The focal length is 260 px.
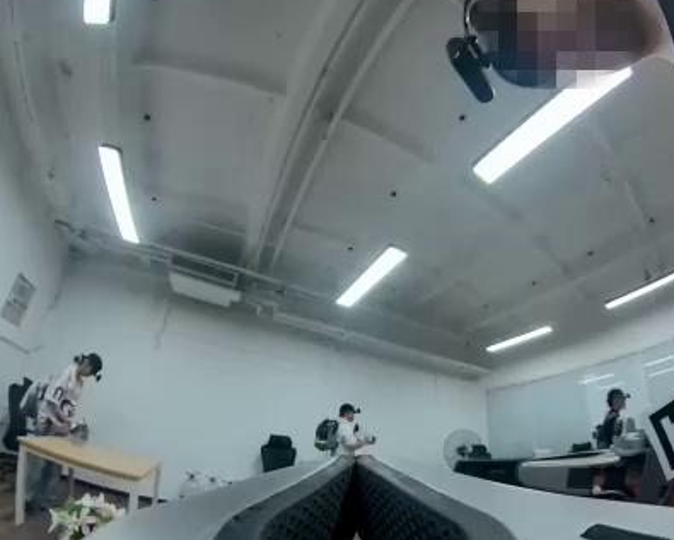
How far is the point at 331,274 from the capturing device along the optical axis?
4.275 meters

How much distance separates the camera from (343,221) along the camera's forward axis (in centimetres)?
339.2

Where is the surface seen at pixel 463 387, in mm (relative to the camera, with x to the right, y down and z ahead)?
(2879, 2551, 5033)

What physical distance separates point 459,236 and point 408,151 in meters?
1.534

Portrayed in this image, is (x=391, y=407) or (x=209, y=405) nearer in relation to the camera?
(x=209, y=405)

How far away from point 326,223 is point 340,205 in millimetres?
324

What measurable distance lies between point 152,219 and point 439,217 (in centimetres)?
377.7

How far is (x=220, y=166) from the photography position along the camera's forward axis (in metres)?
2.651

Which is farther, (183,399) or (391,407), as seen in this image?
(391,407)

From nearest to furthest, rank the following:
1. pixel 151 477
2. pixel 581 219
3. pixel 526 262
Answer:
pixel 151 477 < pixel 581 219 < pixel 526 262

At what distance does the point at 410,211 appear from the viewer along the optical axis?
3.182 meters

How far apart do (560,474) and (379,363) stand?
464.1 cm

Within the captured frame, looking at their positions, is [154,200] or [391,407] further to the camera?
[391,407]

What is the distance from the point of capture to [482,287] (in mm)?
4234

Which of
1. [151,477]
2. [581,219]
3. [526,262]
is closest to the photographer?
[151,477]

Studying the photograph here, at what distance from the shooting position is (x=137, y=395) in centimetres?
267.2

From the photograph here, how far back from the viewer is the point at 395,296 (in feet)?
15.315

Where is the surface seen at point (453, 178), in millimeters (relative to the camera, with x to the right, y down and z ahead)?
(1239, -1038, 2709)

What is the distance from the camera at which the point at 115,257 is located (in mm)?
3504

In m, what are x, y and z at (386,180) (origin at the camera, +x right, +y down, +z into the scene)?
(0.532, -1.001, 2.857)

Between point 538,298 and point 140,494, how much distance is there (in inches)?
271.56

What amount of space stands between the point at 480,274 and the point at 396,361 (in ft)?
7.278

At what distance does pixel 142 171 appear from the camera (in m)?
2.614
